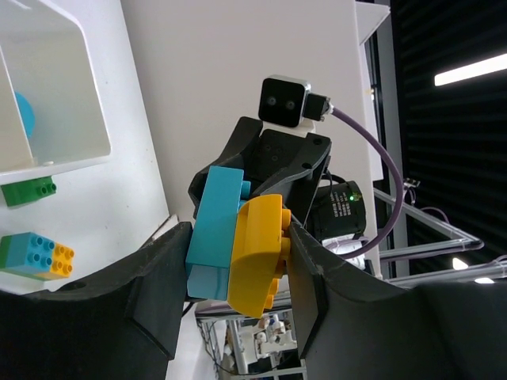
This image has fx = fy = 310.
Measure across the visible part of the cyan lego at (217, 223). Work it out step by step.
Actual span ≈ 7.0 cm
Edges: (202, 298), (230, 168)
Span in the image = sqrt((230 - 202)^2 + (298 - 168)^2) = 133 px
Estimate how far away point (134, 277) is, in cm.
8.1
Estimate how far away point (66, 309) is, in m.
0.047
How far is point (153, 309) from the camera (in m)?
0.087
